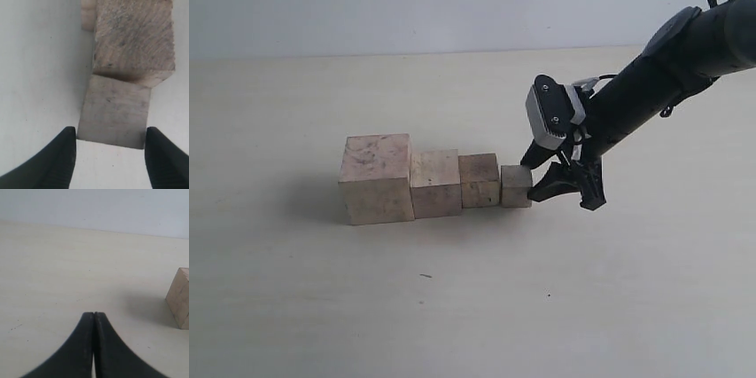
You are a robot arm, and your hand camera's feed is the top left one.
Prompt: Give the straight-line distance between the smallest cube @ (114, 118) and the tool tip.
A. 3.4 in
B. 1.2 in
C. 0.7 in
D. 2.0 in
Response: C

